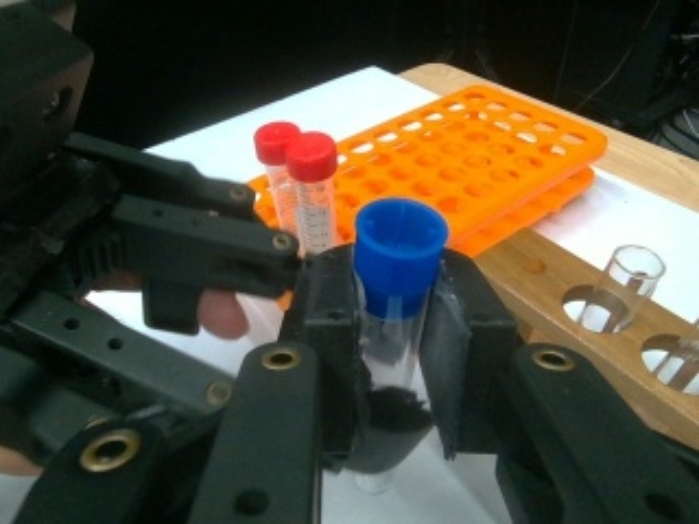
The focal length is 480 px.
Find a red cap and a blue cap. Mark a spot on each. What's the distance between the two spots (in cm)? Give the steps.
Red cap: pixel (309, 153), depth: about 18.5 cm
Blue cap: pixel (403, 230), depth: about 7.9 cm
Offset across the image: about 4.3 cm
Depth offset = 18.5 - 7.9 = 10.6 cm
Distance = sqrt(offset across the image^2 + depth offset^2) = sqrt(4.3^2 + 10.6^2) = 11.4 cm
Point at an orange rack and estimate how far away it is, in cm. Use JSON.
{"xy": [483, 156], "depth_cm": 31.0}
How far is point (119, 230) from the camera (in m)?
0.128
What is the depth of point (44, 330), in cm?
9.5
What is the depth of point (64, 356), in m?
0.099
